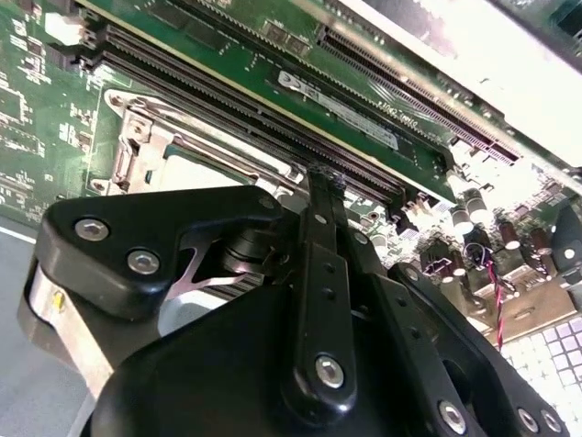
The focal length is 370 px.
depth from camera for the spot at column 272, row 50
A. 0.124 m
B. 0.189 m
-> A
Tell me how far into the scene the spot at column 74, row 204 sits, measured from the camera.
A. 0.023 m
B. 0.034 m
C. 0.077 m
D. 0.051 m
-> C
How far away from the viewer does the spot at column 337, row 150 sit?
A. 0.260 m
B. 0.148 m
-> B
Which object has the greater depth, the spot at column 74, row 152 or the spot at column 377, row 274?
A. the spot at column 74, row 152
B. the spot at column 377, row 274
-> A
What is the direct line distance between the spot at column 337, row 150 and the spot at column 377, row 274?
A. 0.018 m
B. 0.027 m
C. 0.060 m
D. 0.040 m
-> C
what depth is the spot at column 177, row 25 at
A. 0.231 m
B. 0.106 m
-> B
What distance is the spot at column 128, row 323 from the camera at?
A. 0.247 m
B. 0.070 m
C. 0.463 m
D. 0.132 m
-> B
